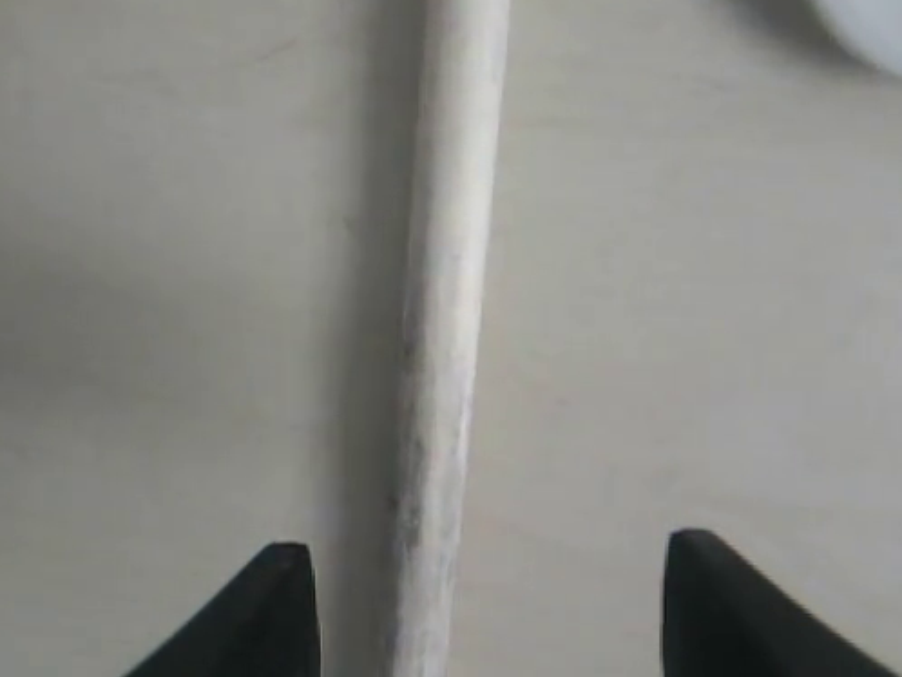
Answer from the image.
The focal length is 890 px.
Is the separation between the loose drumstick seen at 433,373 and the tool tip below 4 in? Answer yes or no.
=> Yes.
